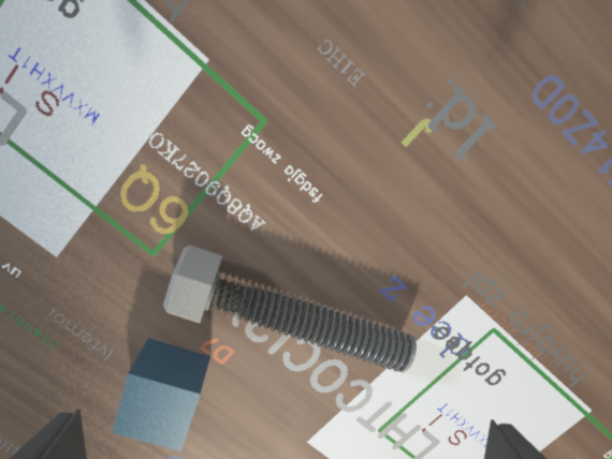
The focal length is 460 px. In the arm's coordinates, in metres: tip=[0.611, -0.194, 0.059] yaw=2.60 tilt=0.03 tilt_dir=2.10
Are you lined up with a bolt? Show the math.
Bolt: pixel (281, 313)
Where the gripper would land: (282, 327)
Offset right in the picture ≈ 0.000 m
Offset up in the picture ≈ 0.006 m
Picture right, in the arm's axes = (cos(yaw), sin(yaw)) = (cos(2.60), sin(2.60)) = (-0.857, 0.516)
Picture up, in the arm's axes = (-sin(yaw), cos(yaw)) = (-0.516, -0.857)
Move = offset right * picture right + offset up * picture up = 0.000 * (-0.857, 0.516) + 0.006 * (-0.516, -0.857) = (-0.003, -0.005) m
Goal = tip + move = (0.611, -0.194) + (-0.003, -0.005) = (0.608, -0.199) m
Distance to move = sqrt((-0.003)^2 + (-0.005)^2) = 0.006 m
Lined up (within 0.02 m)? 0.006 < 0.02, so yes
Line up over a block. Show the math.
Block: pixel (161, 395)
Where the gripper would land: (282, 327)
Offset right in the picture ≈ -0.044 m
Offset up in the picture ≈ -0.023 m
Picture right, in the arm's axes = (cos(yaw), sin(yaw)) = (cos(2.60), sin(2.60)) = (-0.857, 0.516)
Picture up, in the arm's axes = (-sin(yaw), cos(yaw)) = (-0.516, -0.857)
Move = offset right * picture right + offset up * picture up = -0.044 * (-0.857, 0.516) + (-0.023) * (-0.516, -0.857) = (0.050, -0.003) m
Goal = tip + move = (0.611, -0.194) + (0.050, -0.003) = (0.661, -0.197) m
Distance to move = sqrt(0.050^2 + (-0.003)^2) = 0.050 m
Lined up already (within 0.02 m)? 0.050 >= 0.02, so no
